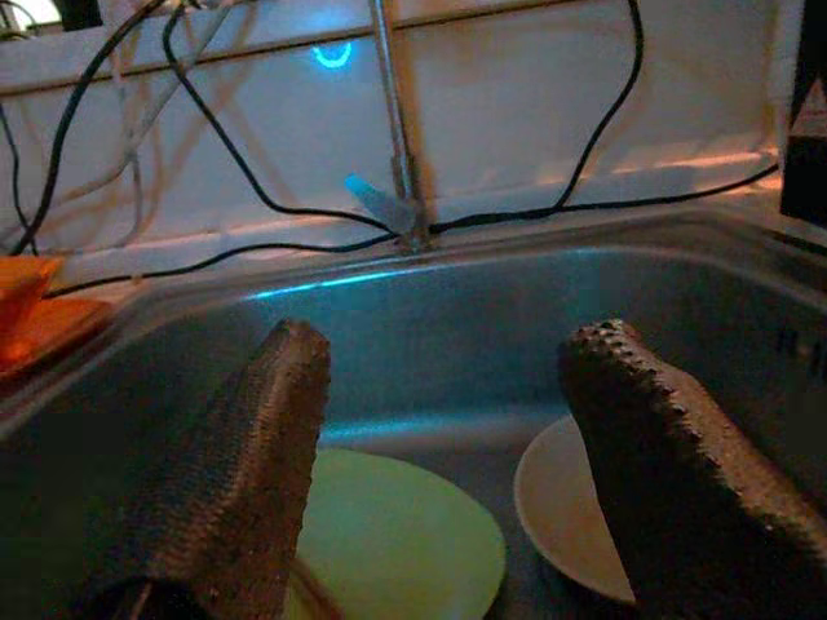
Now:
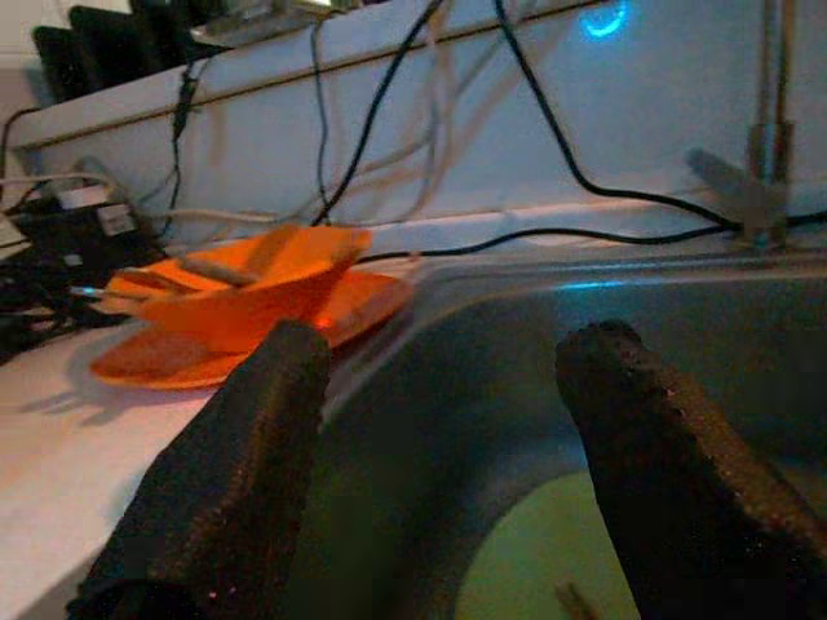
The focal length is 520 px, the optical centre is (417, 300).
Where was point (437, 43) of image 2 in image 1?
[123, 76]
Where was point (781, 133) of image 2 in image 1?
[409, 163]
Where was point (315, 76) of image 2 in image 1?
out of view
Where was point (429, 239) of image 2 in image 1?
[152, 261]
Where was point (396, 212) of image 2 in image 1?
[115, 237]
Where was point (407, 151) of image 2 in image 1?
[114, 177]
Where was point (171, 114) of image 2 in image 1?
out of view
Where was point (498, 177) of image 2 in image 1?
[208, 200]
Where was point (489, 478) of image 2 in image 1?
hidden
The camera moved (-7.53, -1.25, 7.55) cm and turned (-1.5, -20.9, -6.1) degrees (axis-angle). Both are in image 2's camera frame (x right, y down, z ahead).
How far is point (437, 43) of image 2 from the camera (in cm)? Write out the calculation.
Same point in image 1: (123, 76)
Lens distortion: small
Corrected for the turn = (123, 76) rotated by (1.5, 20.9, 6.1) degrees = (359, 69)
Parallax in x = 359 - 437 = -78 px
Pixels from centre = 359 - 417 = -58 px
Depth = (focal length * move right - pixels from centre * move ahead) / parallax = (520 * (-7.53) - (-58) * 7.55) / (-78) = (-3915.6 - (-437.9)) / (-78) = -3477.7 / (-78) = 44.6 cm
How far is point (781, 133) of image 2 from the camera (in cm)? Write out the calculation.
Same point in image 1: (409, 163)
Lens distortion: small
Corrected for the turn = (409, 163) rotated by (1.5, 20.9, 6.1) degrees = (624, 149)
Parallax in x = 624 - 781 = -157 px
Pixels from centre = 624 - 417 = 207 px
Depth = (focal length * move right - pixels from centre * move ahead) / parallax = (520 * (-7.53) - 207 * 7.55) / (-157) = (-3915.6 - 1562.85) / (-157) = -5478.45 / (-157) = 34.9 cm
